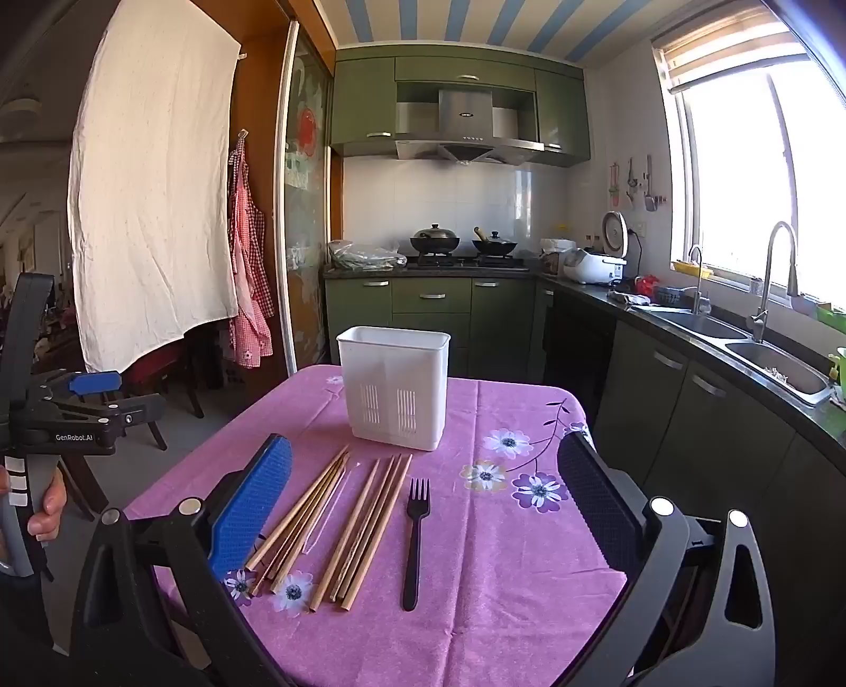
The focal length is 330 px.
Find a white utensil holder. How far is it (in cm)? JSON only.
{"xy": [394, 389], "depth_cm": 42.0}
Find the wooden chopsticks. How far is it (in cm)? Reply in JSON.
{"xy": [347, 531], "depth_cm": 30.3}
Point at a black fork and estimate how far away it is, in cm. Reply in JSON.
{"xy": [415, 539], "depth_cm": 29.7}
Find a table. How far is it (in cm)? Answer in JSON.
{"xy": [529, 608], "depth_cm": 21.0}
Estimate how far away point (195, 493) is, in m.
0.325
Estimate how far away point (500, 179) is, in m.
2.164
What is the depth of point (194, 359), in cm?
210.2
